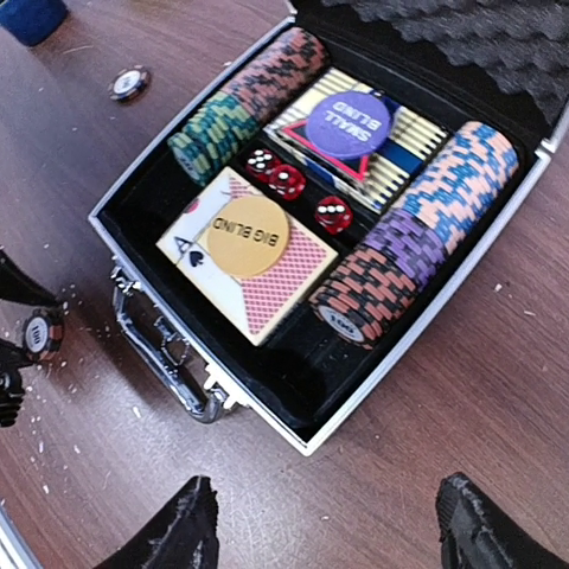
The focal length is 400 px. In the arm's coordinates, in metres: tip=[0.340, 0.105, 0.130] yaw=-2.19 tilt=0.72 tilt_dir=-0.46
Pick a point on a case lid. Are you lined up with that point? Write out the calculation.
Case lid: pixel (517, 62)
Spot straight below the gripper: (360, 446)
Offset right in the picture ≈ 0.095 m
Offset up in the picture ≈ 0.176 m
Picture right, in the arm's axes = (cos(yaw), sin(yaw)) = (cos(-2.19), sin(-2.19)) = (-0.580, -0.814)
Picture up, in the arm's axes = (-sin(yaw), cos(yaw)) = (0.814, -0.580)
Move = offset right · picture right + offset up · picture up = 0.095 · (-0.580, -0.814) + 0.176 · (0.814, -0.580) = (0.088, -0.179) m
Target = tip + move = (0.340, 0.105) + (0.088, -0.179) = (0.428, -0.074) m
Length of the move = √(0.088² + (-0.179)²) = 0.199 m
Lined up (within 0.02 m)? 0.199 ≥ 0.02, so no
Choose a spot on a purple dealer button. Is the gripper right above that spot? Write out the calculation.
Purple dealer button: pixel (347, 127)
Spot straight below the gripper: (360, 446)
Offset right in the picture ≈ 0.004 m
Offset up in the picture ≈ 0.166 m
Picture right, in the arm's axes = (cos(yaw), sin(yaw)) = (cos(-2.19), sin(-2.19)) = (-0.580, -0.814)
Picture up, in the arm's axes = (-sin(yaw), cos(yaw)) = (0.814, -0.580)
Move = offset right · picture right + offset up · picture up = 0.004 · (-0.580, -0.814) + 0.166 · (0.814, -0.580) = (0.133, -0.100) m
Target = tip + move = (0.340, 0.105) + (0.133, -0.100) = (0.473, 0.005) m
Length of the move = √(0.133² + (-0.100)²) = 0.166 m
Lined up (within 0.02 m)? 0.166 ≥ 0.02, so no
